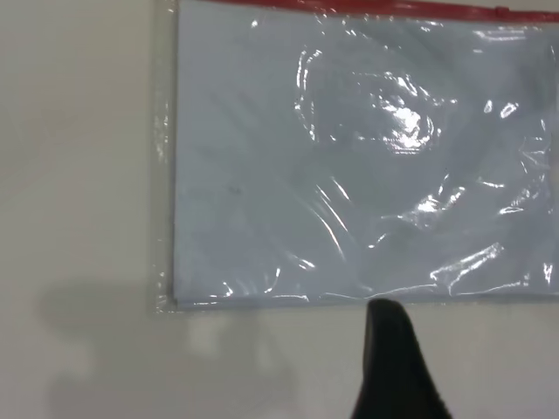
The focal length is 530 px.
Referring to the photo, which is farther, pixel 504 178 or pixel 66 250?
pixel 504 178

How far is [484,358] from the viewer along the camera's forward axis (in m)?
0.406

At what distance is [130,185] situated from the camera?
1.207 feet

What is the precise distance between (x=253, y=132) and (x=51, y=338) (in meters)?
0.193

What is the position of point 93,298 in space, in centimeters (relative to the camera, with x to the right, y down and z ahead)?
(-12.4, 5.4, 34.9)

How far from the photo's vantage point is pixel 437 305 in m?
0.405

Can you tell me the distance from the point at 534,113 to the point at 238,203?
252 mm

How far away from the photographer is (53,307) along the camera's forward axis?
13.48 inches

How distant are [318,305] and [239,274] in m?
0.061

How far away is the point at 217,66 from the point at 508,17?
9.47 inches

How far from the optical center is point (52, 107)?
14.35 inches

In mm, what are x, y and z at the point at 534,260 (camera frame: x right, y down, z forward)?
(196, 35, 424)

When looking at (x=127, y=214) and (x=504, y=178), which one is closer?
(x=127, y=214)

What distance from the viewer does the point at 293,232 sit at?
0.387 metres

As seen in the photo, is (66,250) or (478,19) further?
(478,19)

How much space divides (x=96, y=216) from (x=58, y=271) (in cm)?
4.3

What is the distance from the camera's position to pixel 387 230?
0.401 m

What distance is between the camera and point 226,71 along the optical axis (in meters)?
0.392

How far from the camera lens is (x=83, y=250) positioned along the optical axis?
1.158 ft

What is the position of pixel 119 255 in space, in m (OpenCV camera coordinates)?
(-0.111, 0.026, 0.358)

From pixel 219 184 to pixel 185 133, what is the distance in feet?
0.143
